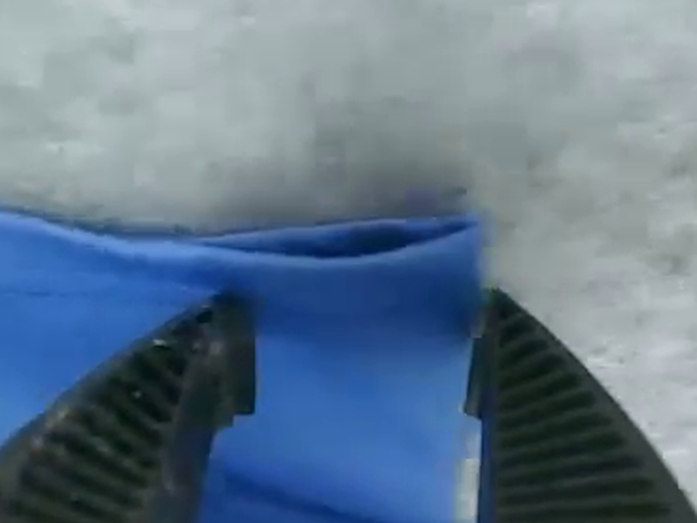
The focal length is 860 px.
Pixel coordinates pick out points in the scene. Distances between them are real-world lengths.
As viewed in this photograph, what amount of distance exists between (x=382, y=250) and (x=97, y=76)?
47 mm

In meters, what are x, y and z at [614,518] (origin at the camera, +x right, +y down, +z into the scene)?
(0.027, 0.026, 0.091)

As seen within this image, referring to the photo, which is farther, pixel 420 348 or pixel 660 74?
pixel 420 348

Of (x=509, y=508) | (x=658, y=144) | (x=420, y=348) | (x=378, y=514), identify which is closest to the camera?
(x=509, y=508)

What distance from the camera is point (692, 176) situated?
11.9cm

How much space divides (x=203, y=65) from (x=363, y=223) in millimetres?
33

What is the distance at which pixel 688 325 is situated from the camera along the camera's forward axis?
13.8 cm

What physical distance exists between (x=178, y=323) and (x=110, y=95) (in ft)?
0.109

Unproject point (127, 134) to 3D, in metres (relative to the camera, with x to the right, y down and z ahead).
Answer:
(-0.030, -0.017, 0.114)

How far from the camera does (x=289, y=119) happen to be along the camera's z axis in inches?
4.42

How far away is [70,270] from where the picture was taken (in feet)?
0.418

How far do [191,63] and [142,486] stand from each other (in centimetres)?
5.1

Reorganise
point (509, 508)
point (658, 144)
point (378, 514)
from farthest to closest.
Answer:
point (378, 514) > point (658, 144) > point (509, 508)

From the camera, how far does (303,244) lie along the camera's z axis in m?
0.125

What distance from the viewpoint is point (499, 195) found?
121 millimetres

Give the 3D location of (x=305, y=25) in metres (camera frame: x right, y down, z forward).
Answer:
(-0.005, -0.029, 0.103)

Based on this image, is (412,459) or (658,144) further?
(412,459)

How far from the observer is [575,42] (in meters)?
0.105

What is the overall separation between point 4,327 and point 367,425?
2.39 inches

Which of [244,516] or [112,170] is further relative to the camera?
[244,516]

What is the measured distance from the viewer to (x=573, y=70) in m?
0.108

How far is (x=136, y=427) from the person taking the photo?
10.2cm

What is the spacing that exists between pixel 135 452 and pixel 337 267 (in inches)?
1.61
